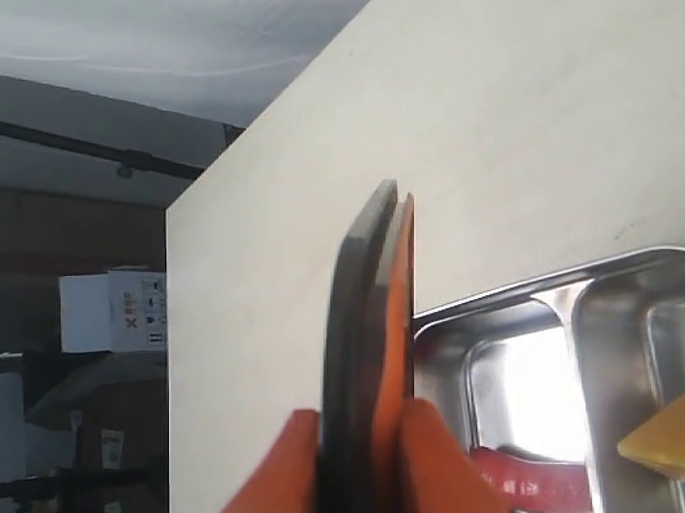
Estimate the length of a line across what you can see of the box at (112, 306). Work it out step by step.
Physical span: about 19.6 cm
Edges: (112, 271), (114, 351)
Span in the image = sqrt((114 - 112)^2 + (351 - 271)^2) = 80 px
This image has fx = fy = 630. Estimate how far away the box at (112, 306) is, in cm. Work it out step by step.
Distance = focal length * physical span / span in the image = 630 * 19.6 / 80 = 154.3 cm
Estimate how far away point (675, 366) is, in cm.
31.6
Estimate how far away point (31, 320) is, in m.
1.786
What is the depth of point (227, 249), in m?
0.763
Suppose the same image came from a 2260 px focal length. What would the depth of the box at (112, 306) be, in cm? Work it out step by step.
Distance = focal length * physical span / span in the image = 2260 * 19.6 / 80 = 553.7 cm
